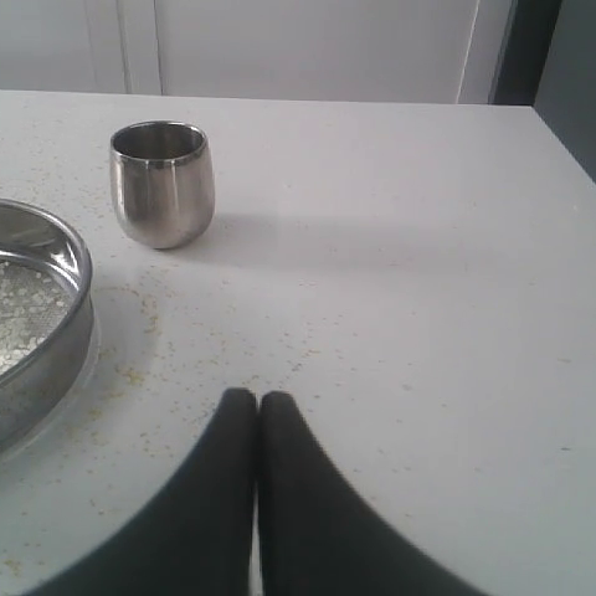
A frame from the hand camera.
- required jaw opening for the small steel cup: 3 in
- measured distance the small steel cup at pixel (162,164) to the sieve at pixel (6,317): 5 in
